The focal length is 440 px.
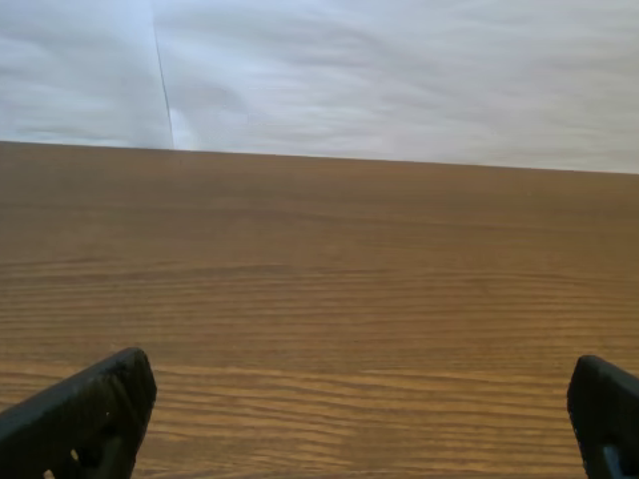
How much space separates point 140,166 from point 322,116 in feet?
0.816

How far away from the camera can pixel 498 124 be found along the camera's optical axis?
0.588m

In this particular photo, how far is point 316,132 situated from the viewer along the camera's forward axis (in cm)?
61.2

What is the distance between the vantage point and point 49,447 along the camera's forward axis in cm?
7.2

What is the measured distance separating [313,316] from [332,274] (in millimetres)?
58

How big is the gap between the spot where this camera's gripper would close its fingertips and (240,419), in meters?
0.207

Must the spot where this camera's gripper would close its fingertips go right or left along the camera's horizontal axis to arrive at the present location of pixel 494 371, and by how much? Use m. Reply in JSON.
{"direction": "right", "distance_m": 0.120}

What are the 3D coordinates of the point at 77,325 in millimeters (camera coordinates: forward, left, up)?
(349, 183, -66)

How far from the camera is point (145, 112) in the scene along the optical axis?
24.09 inches

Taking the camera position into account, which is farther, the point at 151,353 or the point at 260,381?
the point at 151,353

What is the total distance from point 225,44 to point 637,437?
1.919ft

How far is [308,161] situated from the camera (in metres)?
0.619

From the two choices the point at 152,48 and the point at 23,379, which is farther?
the point at 152,48

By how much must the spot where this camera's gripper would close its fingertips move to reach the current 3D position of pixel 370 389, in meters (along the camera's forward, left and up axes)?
(0.199, -0.026, -0.072)

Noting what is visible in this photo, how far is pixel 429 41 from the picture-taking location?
0.536 metres

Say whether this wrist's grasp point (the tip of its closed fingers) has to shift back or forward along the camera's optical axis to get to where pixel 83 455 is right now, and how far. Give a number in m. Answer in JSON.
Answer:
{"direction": "back", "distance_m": 0.017}

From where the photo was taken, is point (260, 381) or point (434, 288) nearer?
point (260, 381)

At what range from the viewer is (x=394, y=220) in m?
0.490

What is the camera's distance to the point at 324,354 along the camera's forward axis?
0.325m

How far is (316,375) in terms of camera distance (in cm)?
30.8

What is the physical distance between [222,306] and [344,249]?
0.135 meters

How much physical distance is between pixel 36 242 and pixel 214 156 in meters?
0.254

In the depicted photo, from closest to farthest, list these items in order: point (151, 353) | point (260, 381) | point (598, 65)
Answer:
point (260, 381) → point (151, 353) → point (598, 65)

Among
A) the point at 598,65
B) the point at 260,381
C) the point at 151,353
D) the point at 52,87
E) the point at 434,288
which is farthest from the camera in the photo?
the point at 52,87

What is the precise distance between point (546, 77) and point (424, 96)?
16.2 cm

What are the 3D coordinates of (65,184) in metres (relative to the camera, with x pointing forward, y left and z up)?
(0.546, 0.300, 0.066)

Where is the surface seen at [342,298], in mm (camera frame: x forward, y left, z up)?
(377, -21, -51)
